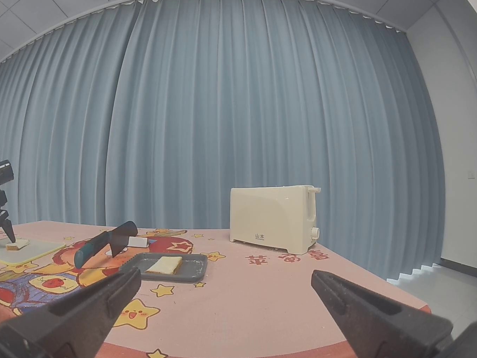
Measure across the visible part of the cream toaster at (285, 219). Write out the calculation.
Actual size ≈ 23.6 cm
Edge pixels: (229, 218), (316, 220)
Apparent size = √((316 - 229)² + (220 - 218)²) = 87 px
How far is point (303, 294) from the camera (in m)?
0.228
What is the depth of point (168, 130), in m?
1.225
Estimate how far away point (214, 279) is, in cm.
29.1
